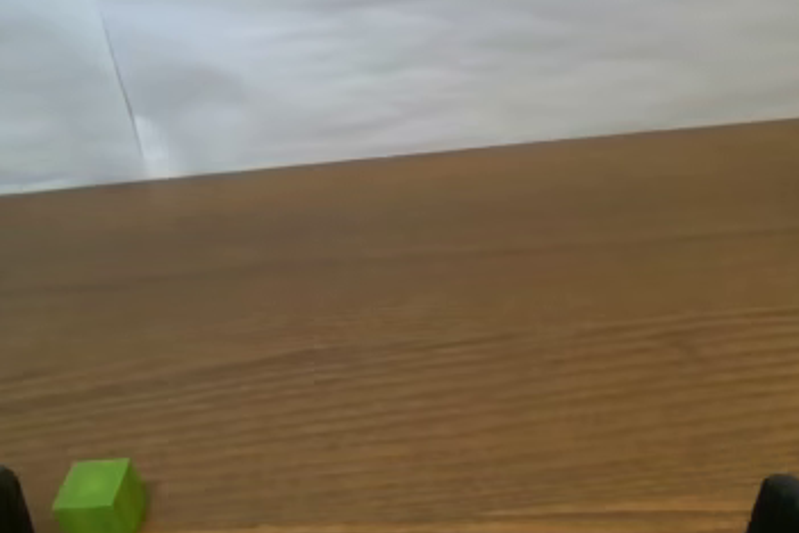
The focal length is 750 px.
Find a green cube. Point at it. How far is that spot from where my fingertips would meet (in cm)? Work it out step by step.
Where the fingertips would meet: pixel (385, 512), depth ≈ 9.9 cm
Green cube: pixel (101, 502), depth ≈ 31.4 cm
Forward = object depth - fingertip depth = 31.4 - 9.9 = 21.5 cm
Right of the fingertips ≈ -11.9 cm
Down from the fingertips ≈ 6.2 cm
Distance = √(forward² + right² + down²) = √(21.5² + (-11.9)² + 6.2²) = 25.3 cm
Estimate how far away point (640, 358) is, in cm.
38.5
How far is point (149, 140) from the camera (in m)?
0.644
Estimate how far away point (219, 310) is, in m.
0.470
